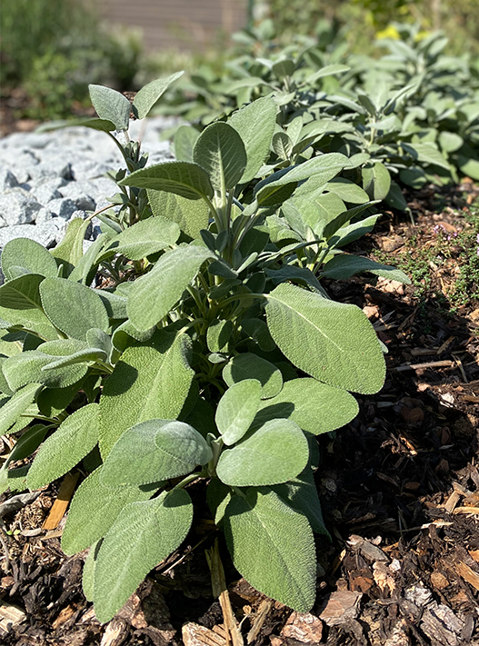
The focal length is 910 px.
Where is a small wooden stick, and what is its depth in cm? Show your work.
Pixel: (426, 365)
Edge pixels: (394, 368), (455, 362)
Size in pixels = √((455 - 394)² + (368 - 362)²) = 61 px
Real size ≈ 4.9 cm
Depth = focal length × real size / size in pixels = 910 × 4.9 / 61 = 73.1 cm
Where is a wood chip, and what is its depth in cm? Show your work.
Pixel: (61, 501)
Edge pixels: (48, 529), (77, 472)
Size in pixels = √((77 - 48)² + (529 - 472)²) = 64 px
Real size ≈ 4.7 cm
Depth = focal length × real size / size in pixels = 910 × 4.7 / 64 = 66.8 cm
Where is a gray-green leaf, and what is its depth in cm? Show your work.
Pixel: (138, 547)
Edge pixels: (94, 609), (182, 489)
Size in pixels = √((182 - 94)² + (609 - 489)²) = 149 px
Real size ≈ 9.0 cm
Depth = focal length × real size / size in pixels = 910 × 9.0 / 149 = 55.0 cm
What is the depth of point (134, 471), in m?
0.538
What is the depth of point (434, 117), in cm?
108.3
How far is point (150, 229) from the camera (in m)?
0.618
